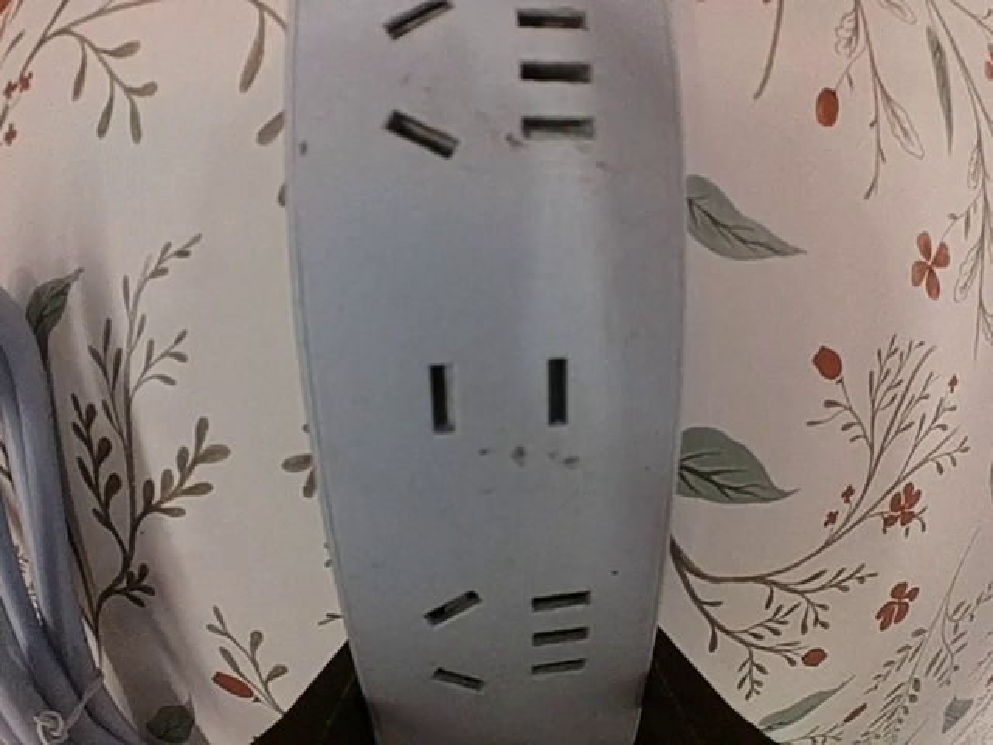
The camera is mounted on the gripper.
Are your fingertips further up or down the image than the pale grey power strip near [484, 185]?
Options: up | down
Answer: down
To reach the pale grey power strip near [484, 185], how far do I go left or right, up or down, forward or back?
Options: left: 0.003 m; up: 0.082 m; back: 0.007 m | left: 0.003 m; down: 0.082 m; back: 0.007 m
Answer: left: 0.003 m; up: 0.082 m; back: 0.007 m
